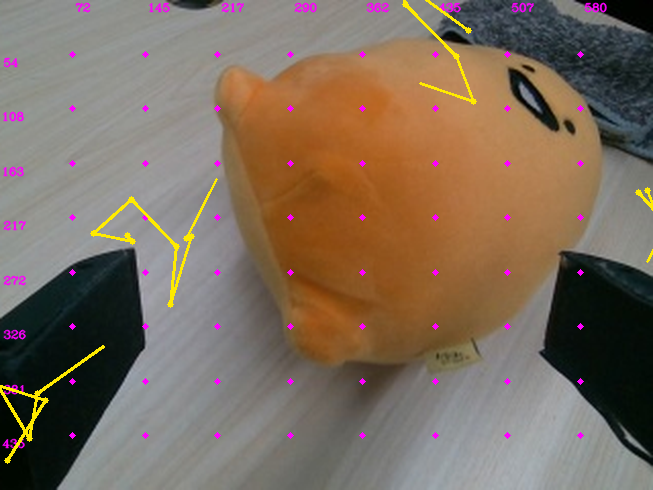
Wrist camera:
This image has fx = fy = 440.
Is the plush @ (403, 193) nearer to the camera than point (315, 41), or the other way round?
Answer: the plush @ (403, 193)
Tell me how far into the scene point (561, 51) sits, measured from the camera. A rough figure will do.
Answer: approx. 31 cm
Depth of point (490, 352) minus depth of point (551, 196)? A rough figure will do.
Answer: approx. 5 cm
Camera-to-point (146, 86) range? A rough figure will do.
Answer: approx. 27 cm
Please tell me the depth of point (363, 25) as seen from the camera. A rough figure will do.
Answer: approx. 34 cm
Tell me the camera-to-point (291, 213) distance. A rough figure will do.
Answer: approx. 13 cm
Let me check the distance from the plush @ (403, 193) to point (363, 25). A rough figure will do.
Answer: approx. 26 cm
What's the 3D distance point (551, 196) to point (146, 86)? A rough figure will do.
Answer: approx. 24 cm
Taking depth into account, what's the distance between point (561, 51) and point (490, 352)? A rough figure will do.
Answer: approx. 22 cm
